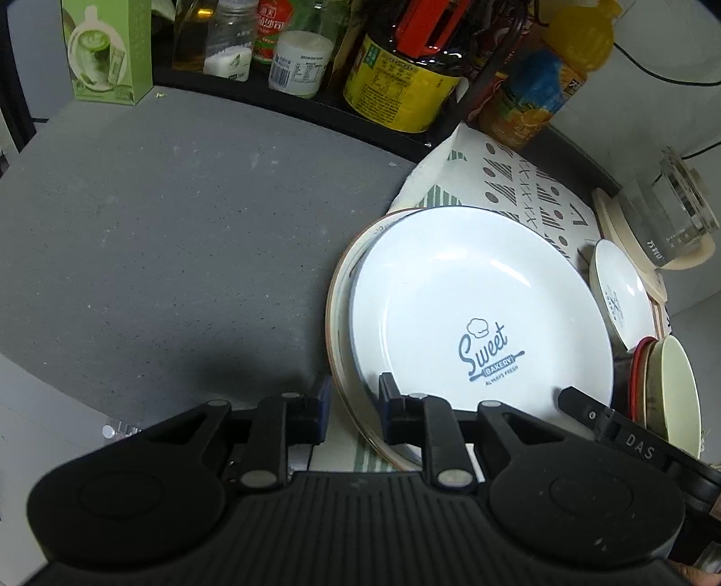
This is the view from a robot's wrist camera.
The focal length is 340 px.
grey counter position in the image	(181, 226)
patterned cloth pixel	(517, 189)
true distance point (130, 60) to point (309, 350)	30.1 centimeters
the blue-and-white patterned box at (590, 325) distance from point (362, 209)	not visible
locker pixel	not in the image
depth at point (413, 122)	27.7 centimeters
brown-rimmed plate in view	true
